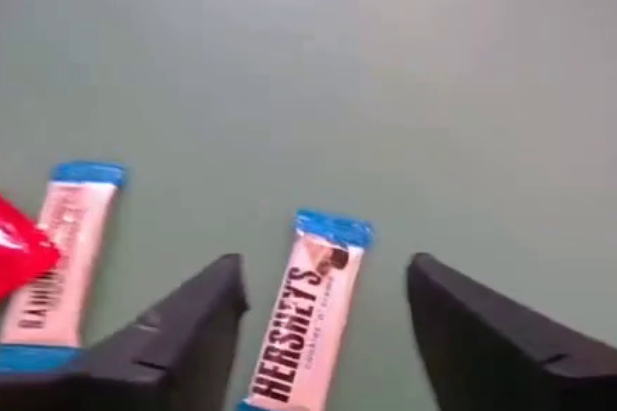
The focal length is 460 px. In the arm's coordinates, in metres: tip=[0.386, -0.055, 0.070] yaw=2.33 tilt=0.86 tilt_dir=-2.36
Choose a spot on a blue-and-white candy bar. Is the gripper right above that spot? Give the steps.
Blue-and-white candy bar: pixel (300, 318)
Where the gripper would land: (322, 345)
Offset right in the image ~ -0.009 m
Offset up in the image ~ 0.010 m
Image right, in the arm's axes = (cos(yaw), sin(yaw)) = (cos(2.33), sin(2.33)) = (-0.688, 0.725)
Image up, in the arm's axes = (-sin(yaw), cos(yaw)) = (-0.725, -0.688)
Move = offset right * image right + offset up * image up = -0.009 * (-0.688, 0.725) + 0.010 * (-0.725, -0.688) = (-0.001, -0.013) m
Target = tip + move = (0.386, -0.055) + (-0.001, -0.013) = (0.385, -0.068) m
Length of the move = sqrt((-0.001)**2 + (-0.013)**2) = 0.013 m
Lined up (within 0.02 m)? 0.013 < 0.02, so yes
